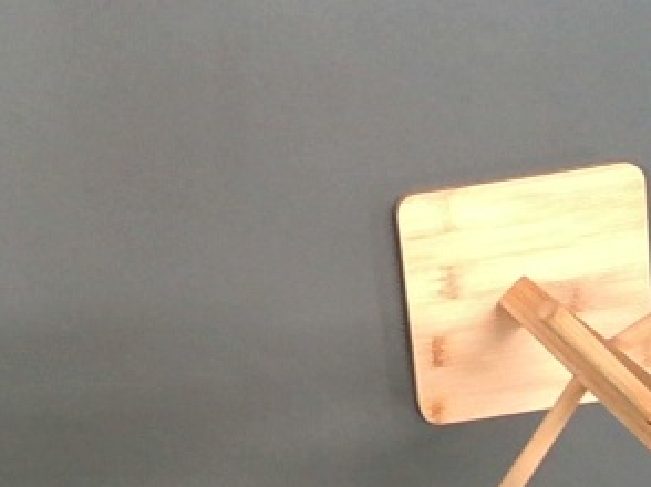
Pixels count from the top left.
For point (554, 428) and point (65, 144), which is farther from the camera? The more distant is point (65, 144).
Let me know the depth of point (634, 56). Answer in cm. That's 56.8 centimetres.
Estimate the camera's range to point (322, 434). Answer in cm. Point (322, 434) sits about 59.9 centimetres away.
How far does the camera sit from point (162, 399) in cm? 58.3 centimetres or so.
What is the depth value of point (590, 479) in cm? 62.4 centimetres, roughly.
Estimate how far from the lens point (297, 200) is. Answer in cm. Around 56.5 centimetres.
Point (297, 200) and point (65, 144): distance in cm? ~15.6 centimetres
Let me check the distance from point (322, 434) to point (590, 479). Answer in cm. It's about 19.3 centimetres.
